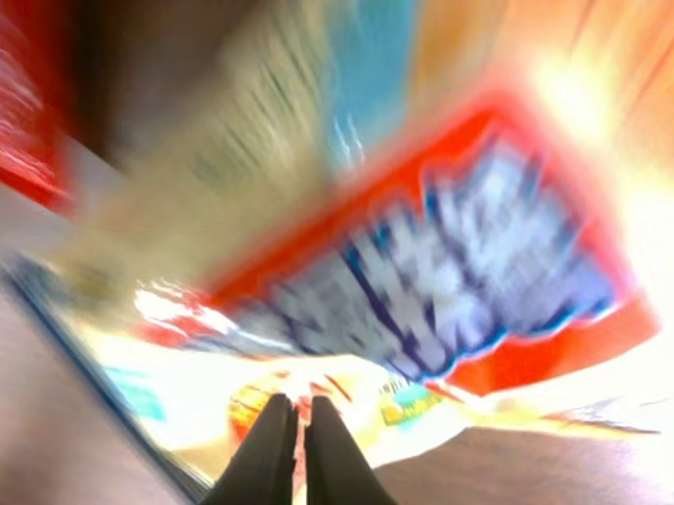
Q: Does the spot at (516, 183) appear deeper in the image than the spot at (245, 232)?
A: No
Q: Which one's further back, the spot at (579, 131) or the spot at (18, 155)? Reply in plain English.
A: The spot at (18, 155) is further away.
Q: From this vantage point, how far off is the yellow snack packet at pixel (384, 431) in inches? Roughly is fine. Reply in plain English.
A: Close to 6 inches.
